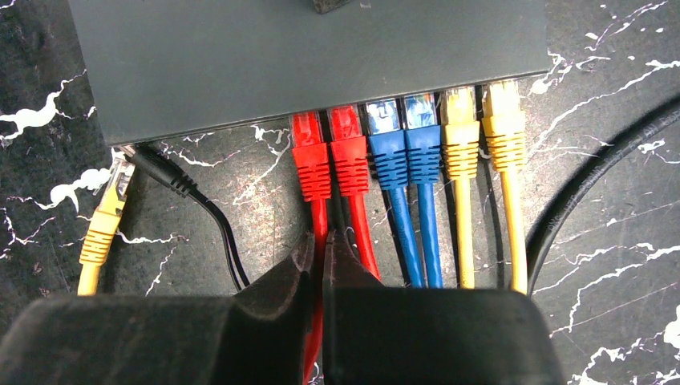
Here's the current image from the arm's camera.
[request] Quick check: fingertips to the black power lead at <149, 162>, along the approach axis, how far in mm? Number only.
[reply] 20
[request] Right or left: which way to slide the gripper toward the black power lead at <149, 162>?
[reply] left
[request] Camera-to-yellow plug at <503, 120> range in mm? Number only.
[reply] 131
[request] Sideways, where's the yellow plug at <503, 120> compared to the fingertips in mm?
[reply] right: 70
